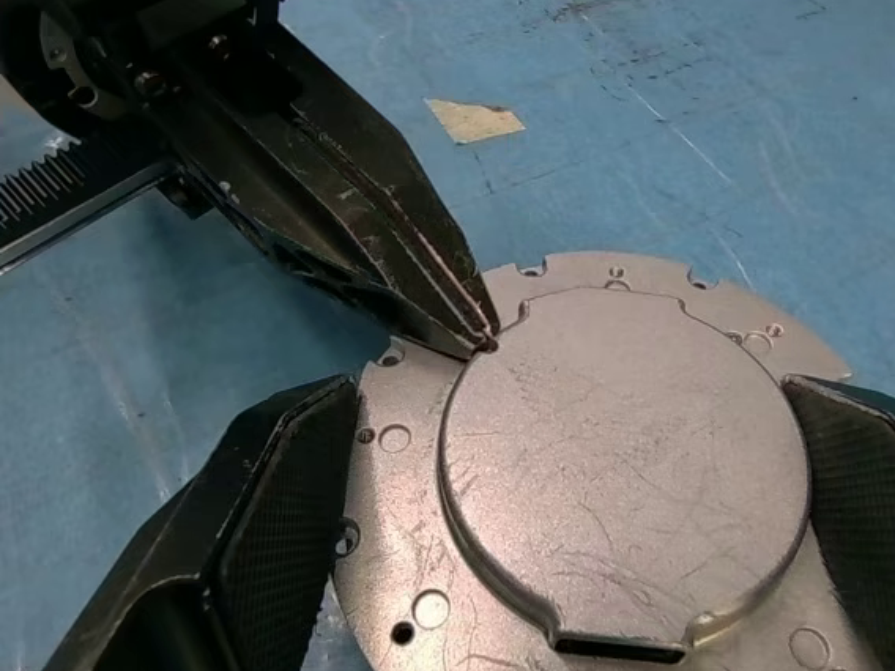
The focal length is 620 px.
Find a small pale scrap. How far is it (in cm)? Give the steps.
Position in the image: (471, 120)
Edges: (438, 120), (521, 130)
Apparent size = √((521 − 438)² + (130 − 120)²) = 84 px
True size ≈ 2.8 cm
Depth = focal length × true size ÷ apparent size = 620 × 2.8 ÷ 84 = 20.7 cm
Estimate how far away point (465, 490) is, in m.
0.083
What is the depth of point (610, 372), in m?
0.093
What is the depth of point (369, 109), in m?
0.113
